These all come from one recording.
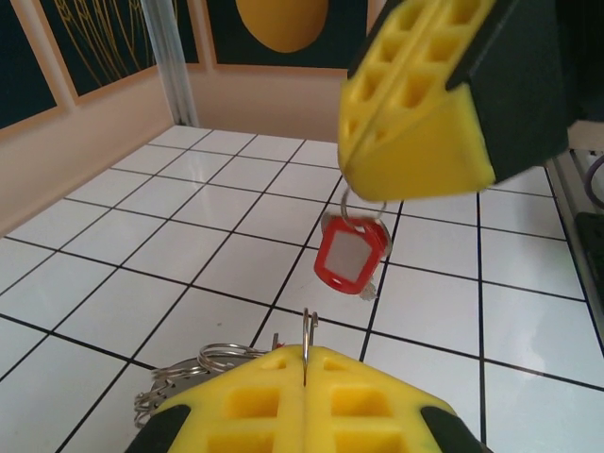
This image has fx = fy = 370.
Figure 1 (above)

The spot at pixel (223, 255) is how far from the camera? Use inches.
17.8
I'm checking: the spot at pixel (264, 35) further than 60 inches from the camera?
nope
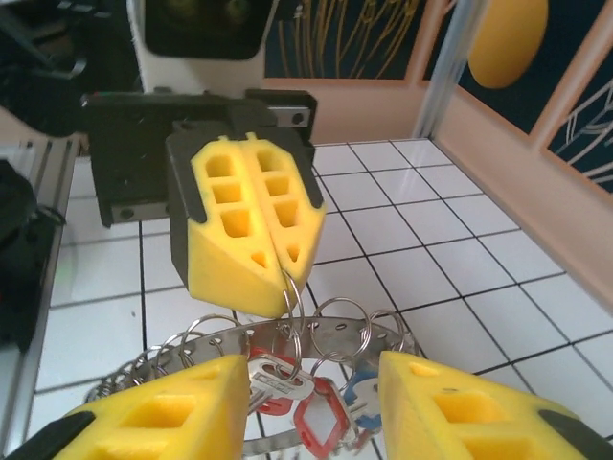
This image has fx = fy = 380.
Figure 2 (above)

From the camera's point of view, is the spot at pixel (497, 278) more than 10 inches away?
yep
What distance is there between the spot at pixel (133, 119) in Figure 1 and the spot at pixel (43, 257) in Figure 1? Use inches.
14.7
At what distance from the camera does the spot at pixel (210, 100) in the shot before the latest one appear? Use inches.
32.3
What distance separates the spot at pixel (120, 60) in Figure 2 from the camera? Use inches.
8.3
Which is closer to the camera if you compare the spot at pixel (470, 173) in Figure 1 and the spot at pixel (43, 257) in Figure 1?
spot at pixel (470, 173) in Figure 1
